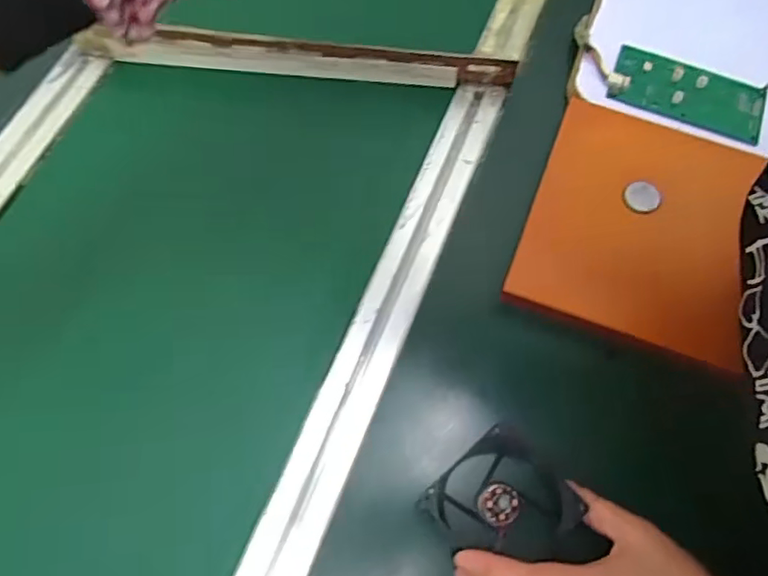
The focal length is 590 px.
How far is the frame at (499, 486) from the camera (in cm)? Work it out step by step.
Edge pixels: (474, 443), (588, 562)
True span ≈ 11.1 cm
Span in pixels = √((588 − 474)² + (562 − 443)²) = 165 px
Depth = focal length × true span / span in pixels = 590 × 11.1 / 165 = 39.7 cm
